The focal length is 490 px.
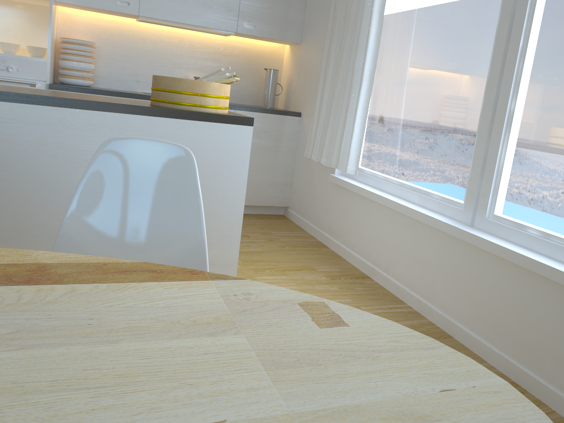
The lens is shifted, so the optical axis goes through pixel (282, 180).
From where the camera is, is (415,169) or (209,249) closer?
(209,249)

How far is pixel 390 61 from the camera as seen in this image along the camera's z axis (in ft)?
10.5

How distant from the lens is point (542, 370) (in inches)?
76.9

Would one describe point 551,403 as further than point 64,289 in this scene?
Yes

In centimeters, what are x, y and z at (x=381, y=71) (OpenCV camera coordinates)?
(67, -74, 331)

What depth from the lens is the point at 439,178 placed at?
8.90ft

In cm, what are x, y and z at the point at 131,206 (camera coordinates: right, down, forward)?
(-41, 7, 134)

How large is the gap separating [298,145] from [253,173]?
1.53 feet

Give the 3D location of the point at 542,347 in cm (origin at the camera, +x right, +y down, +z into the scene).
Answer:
(105, 67, 196)

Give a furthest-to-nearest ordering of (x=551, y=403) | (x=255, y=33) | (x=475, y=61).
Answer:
1. (x=255, y=33)
2. (x=475, y=61)
3. (x=551, y=403)

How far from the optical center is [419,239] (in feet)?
8.85

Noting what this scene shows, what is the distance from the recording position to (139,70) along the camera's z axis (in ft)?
14.0

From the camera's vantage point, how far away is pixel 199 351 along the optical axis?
62cm

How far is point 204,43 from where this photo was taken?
4.43 meters

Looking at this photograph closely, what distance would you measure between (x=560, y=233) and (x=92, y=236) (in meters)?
1.80

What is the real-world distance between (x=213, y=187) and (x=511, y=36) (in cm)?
154

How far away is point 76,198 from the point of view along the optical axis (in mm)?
1302

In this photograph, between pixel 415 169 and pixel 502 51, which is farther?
pixel 415 169

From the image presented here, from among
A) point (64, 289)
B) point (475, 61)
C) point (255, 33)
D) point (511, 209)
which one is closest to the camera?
point (64, 289)

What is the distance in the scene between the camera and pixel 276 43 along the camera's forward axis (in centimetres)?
467

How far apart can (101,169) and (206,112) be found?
90 centimetres

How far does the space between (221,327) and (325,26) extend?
3.56 meters

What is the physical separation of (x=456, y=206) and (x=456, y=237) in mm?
244
